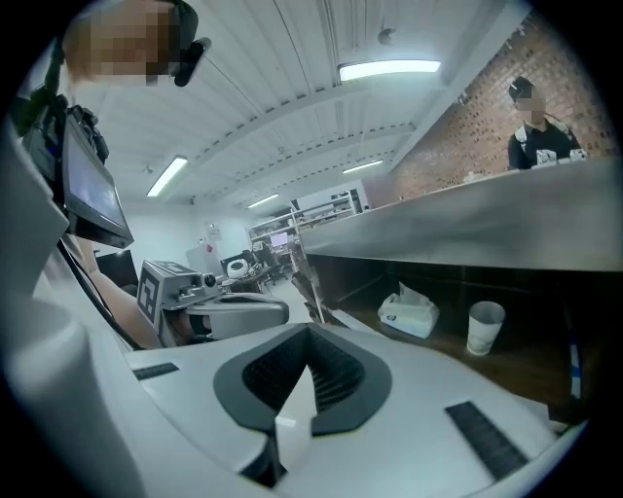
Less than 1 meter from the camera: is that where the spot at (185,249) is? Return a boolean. false
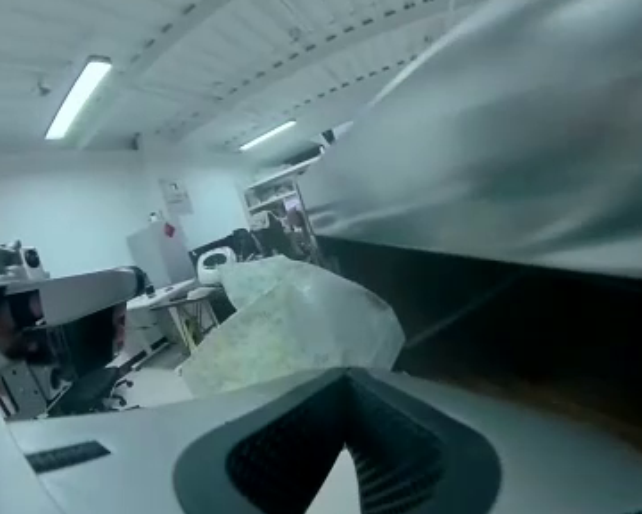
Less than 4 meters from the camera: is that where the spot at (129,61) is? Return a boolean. true
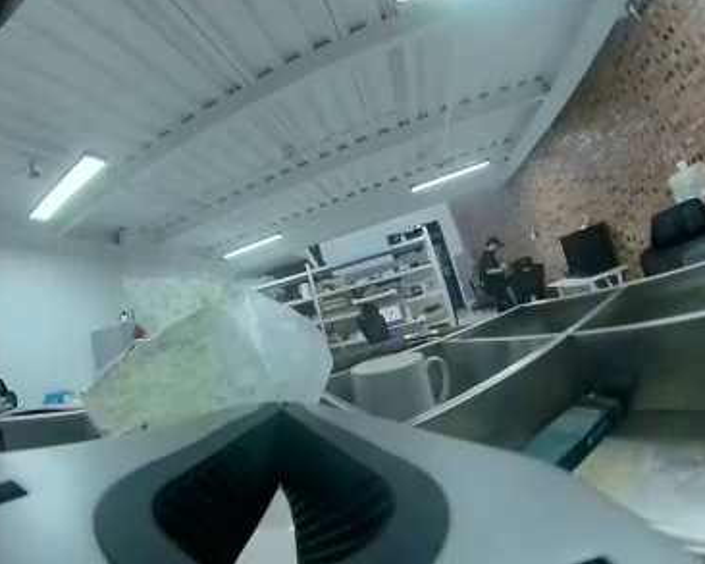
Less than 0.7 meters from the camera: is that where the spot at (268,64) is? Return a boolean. false
